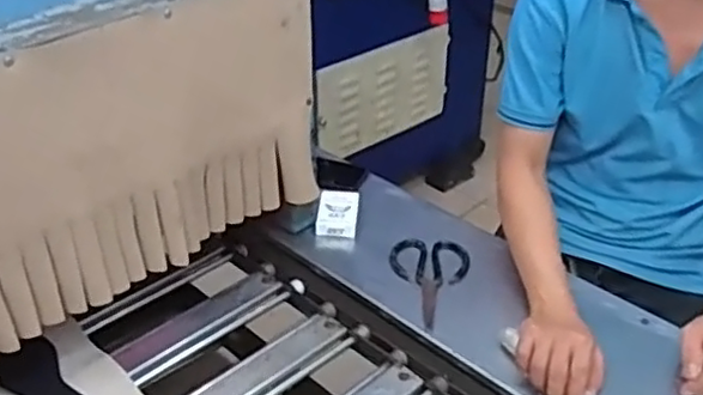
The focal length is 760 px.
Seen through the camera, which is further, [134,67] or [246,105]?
[246,105]

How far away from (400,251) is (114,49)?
0.523m

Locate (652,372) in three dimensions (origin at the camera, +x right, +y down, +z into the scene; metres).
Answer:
(0.360, 0.211, 0.956)

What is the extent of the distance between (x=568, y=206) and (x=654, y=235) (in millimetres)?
121

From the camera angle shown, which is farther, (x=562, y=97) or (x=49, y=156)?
(x=562, y=97)

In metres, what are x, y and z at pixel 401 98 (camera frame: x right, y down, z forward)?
(0.157, -0.321, 2.479)

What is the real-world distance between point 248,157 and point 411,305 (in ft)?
1.001

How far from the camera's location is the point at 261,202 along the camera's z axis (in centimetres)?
108.3

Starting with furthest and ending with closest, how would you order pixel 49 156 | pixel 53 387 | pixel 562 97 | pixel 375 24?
pixel 375 24
pixel 562 97
pixel 53 387
pixel 49 156

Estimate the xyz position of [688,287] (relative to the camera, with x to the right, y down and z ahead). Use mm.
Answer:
(476, 128, 1130)

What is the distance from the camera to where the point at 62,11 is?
81.8cm

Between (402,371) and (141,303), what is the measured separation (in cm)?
42.2

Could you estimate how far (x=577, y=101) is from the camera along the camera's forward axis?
1.074 m

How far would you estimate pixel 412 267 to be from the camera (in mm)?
1110

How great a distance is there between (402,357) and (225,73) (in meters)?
0.434

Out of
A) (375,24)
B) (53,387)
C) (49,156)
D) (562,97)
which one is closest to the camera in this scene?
(49,156)

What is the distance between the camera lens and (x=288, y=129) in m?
1.047

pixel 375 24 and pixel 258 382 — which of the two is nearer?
pixel 258 382

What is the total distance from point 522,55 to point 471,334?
1.270 ft

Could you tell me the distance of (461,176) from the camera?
280.9 cm

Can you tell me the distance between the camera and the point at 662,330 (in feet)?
3.298

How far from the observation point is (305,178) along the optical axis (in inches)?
44.02

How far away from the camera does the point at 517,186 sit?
109.8cm
